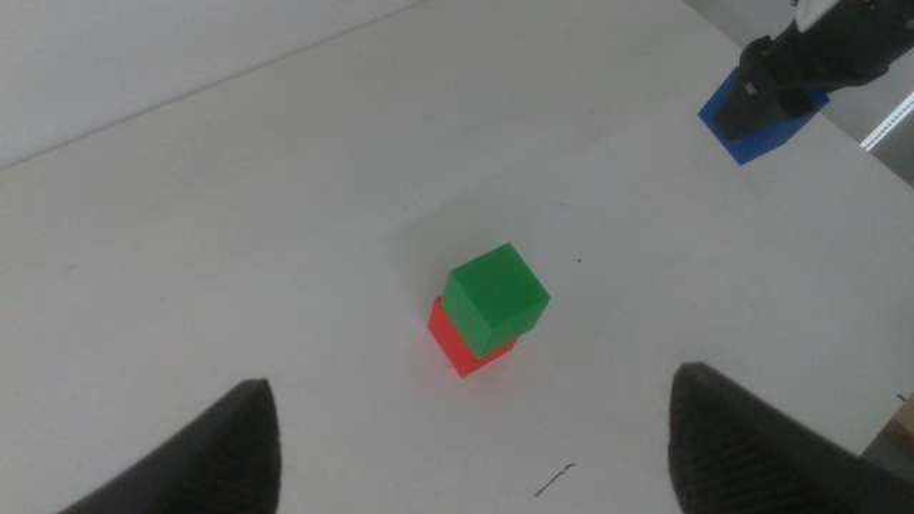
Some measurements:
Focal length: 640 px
Prompt: gripper to the green cube: go left or go right?
Response: Right

Prompt: Along the approach vector, what's the offset from the TCP to the green cube?
Response: 0.287 meters

